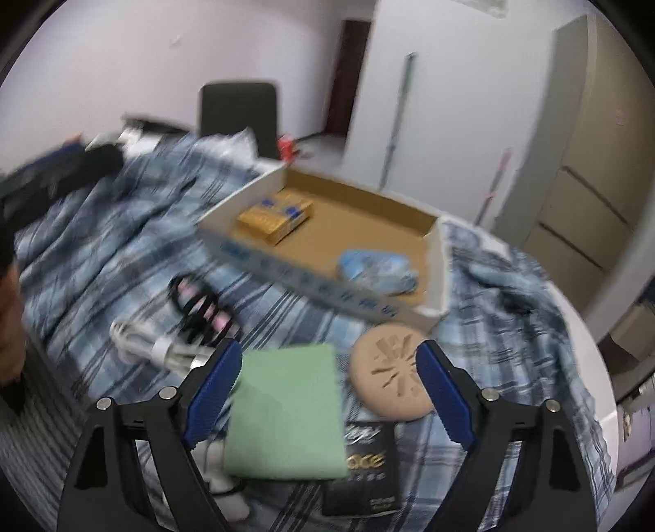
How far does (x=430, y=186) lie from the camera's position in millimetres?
1247

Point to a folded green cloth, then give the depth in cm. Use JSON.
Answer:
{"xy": [286, 409], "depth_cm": 13.1}

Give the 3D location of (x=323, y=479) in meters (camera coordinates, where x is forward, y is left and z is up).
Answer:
(0.106, 0.001, -0.116)

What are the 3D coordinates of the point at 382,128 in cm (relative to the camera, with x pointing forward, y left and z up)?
(115.8, -30.2, 77.3)

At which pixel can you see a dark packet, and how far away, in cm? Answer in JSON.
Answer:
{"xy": [364, 470], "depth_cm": 11.0}

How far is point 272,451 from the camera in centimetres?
11.0

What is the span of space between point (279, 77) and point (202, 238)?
287.3 centimetres

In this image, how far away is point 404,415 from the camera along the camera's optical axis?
0.147 meters

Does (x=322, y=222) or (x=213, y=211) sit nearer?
(x=213, y=211)

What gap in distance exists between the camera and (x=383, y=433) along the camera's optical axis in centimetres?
12.9

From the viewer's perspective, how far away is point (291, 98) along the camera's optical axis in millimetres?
2536

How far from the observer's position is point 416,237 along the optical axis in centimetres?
33.6

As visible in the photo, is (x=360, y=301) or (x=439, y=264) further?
(x=439, y=264)

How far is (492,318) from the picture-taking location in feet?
0.812

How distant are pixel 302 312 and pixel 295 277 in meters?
0.031

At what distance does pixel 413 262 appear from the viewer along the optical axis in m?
0.294

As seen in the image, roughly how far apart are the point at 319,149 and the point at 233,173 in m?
3.138

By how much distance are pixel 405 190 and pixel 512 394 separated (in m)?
1.319

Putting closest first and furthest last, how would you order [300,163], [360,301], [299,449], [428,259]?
1. [299,449]
2. [360,301]
3. [428,259]
4. [300,163]
